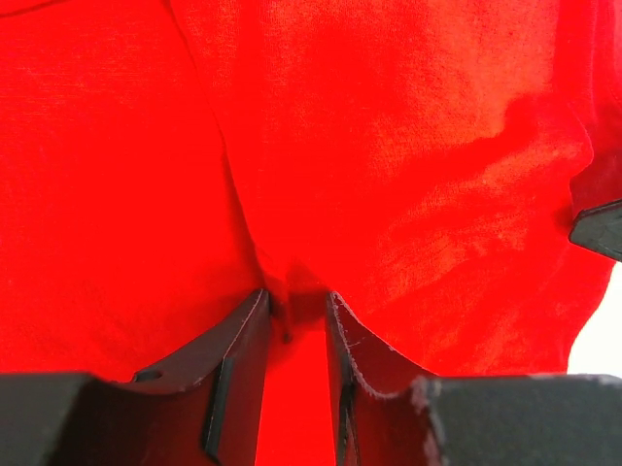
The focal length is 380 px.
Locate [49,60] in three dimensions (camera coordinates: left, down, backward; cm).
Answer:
(7.5, -4.9, -10.5)

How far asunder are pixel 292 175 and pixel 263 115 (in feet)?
0.076

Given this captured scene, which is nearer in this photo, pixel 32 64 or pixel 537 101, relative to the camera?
pixel 32 64

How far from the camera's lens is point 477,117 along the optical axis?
0.163 m

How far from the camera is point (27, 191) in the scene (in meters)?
0.111

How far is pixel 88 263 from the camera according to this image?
122 mm

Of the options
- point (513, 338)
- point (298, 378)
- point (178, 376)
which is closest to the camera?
point (178, 376)

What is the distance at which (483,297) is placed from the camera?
0.652ft

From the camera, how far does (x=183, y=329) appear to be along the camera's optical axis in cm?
14.0

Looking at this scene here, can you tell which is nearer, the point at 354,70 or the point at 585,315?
the point at 354,70

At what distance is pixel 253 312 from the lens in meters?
0.115

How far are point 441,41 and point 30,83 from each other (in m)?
0.139

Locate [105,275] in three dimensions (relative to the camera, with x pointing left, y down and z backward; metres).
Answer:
(0.070, 0.013, -0.125)

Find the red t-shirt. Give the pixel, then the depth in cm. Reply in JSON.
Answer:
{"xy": [408, 147], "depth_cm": 15.4}

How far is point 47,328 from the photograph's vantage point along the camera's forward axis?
0.399 feet

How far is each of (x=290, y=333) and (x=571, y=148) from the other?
160mm

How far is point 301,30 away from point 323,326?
11.4 cm

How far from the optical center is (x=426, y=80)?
14.8cm
